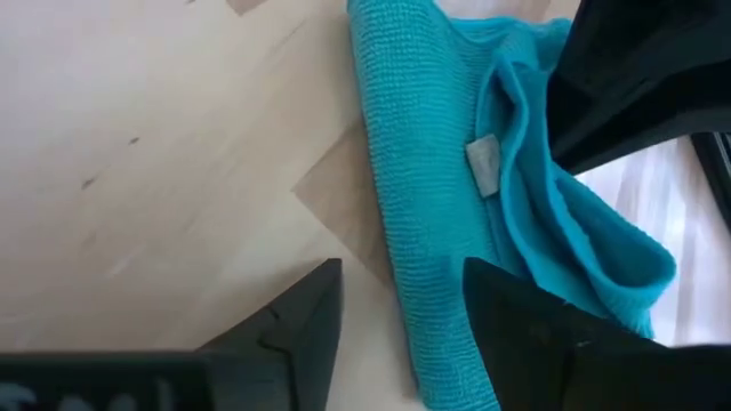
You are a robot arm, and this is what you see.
The gripper is lined up with the teal towel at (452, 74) once it moves 0.02 m right and 0.05 m up.
From the end effector fingertips to the small pale tag it is 0.05 m.
To be level with the teal towel, the gripper must still advance 0.04 m.
